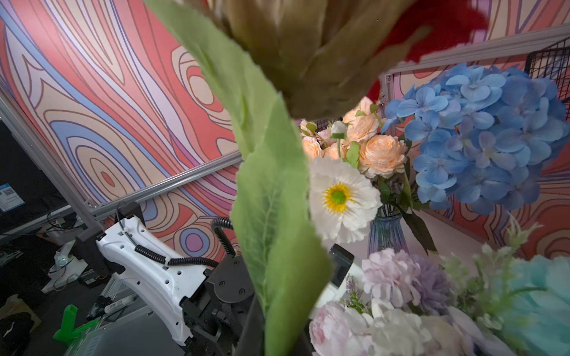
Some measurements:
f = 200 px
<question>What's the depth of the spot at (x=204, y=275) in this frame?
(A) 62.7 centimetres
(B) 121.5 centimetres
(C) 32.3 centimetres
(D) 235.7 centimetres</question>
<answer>(C)</answer>
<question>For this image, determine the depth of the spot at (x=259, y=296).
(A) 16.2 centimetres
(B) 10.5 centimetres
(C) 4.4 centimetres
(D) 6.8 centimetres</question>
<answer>(D)</answer>
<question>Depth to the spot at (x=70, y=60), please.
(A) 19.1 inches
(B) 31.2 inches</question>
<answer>(A)</answer>
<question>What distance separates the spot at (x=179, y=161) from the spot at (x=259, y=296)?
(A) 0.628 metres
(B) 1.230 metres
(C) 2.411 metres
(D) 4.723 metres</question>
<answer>(A)</answer>
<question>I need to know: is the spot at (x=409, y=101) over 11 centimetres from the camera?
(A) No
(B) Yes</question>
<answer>(B)</answer>
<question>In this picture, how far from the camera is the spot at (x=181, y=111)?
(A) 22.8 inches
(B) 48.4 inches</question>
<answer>(A)</answer>
